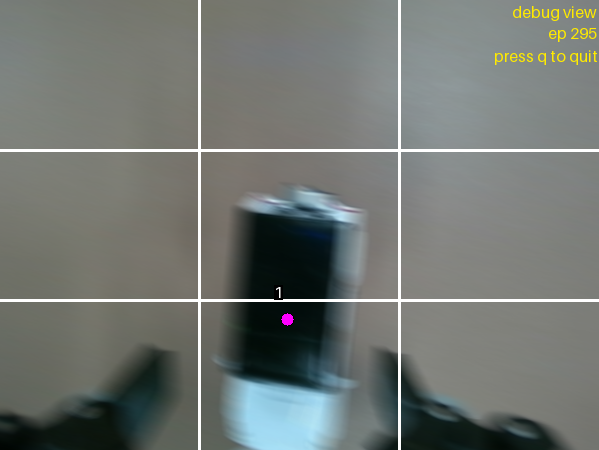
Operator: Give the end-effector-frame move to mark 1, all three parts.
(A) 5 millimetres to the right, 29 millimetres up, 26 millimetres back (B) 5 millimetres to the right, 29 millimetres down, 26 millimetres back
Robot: A
